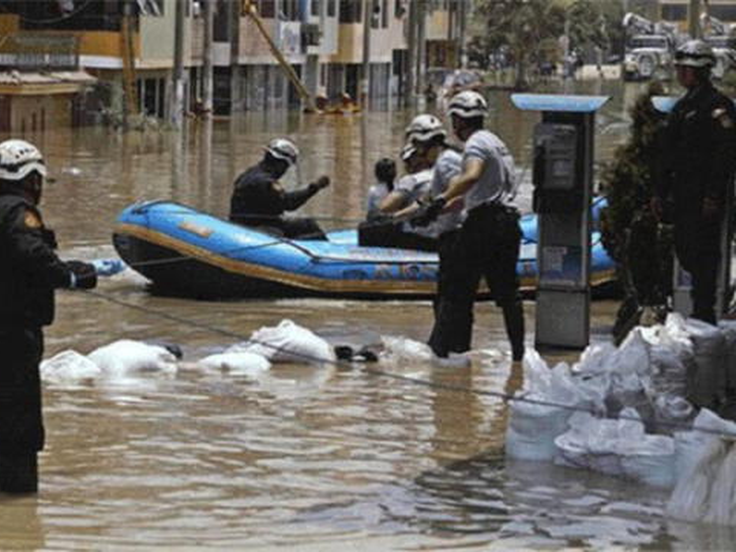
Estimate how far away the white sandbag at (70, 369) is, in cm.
1400.8
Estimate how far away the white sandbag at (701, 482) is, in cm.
960.9
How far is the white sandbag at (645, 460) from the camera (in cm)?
1050.8
